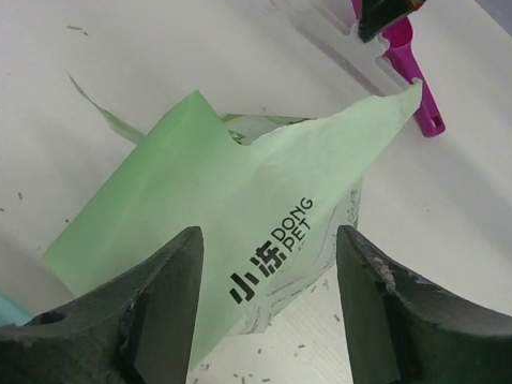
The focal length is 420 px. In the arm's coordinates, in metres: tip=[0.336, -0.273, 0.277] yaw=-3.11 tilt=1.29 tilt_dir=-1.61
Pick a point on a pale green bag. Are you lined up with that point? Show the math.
Pale green bag: at (246, 202)
Spot straight below the gripper: (247, 260)
Error right in the image ~ 0.000 m
Error up in the image ~ 0.029 m
Image right, in the arm's axes = (cos(yaw), sin(yaw)) = (cos(-3.11), sin(-3.11)) = (-1.000, -0.032)
Image up, in the arm's axes = (-sin(yaw), cos(yaw)) = (0.032, -1.000)
Move = error right * image right + error up * image up = 0.000 * (-1.000, -0.032) + 0.029 * (0.032, -1.000) = (0.001, -0.029) m
New position = tip + move = (0.336, -0.273) + (0.001, -0.029) = (0.337, -0.302) m
Distance to move = sqrt(0.001**2 + (-0.029)**2) = 0.029 m
Lined up (within 0.02 m)? 0.029 >= 0.02, so no
